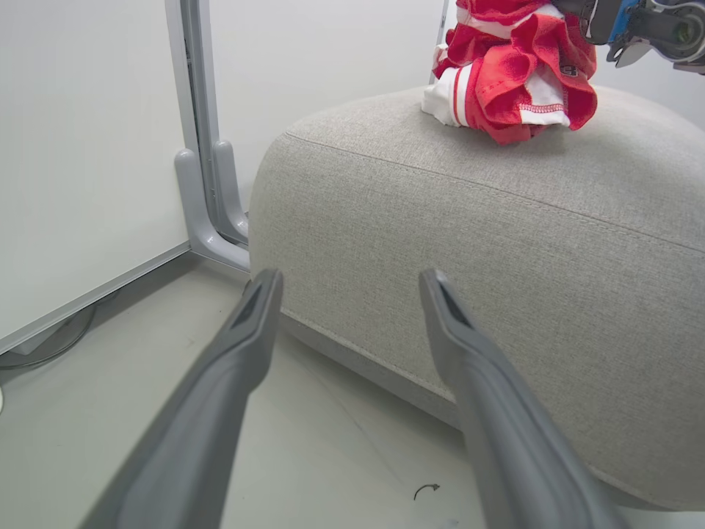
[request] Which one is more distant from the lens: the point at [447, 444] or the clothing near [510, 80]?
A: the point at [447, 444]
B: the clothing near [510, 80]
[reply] A
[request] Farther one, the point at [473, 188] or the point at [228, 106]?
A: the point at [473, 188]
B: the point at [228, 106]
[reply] B
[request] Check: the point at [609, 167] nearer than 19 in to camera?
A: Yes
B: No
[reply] A
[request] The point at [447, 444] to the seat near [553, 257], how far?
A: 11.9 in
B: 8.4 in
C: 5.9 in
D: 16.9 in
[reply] A
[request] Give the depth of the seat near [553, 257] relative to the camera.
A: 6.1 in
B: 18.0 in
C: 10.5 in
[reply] C
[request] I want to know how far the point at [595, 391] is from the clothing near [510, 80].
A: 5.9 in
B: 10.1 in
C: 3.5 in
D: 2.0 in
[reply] B
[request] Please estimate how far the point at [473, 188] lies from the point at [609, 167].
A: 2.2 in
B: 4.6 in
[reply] B
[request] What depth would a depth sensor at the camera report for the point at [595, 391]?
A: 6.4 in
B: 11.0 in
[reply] B
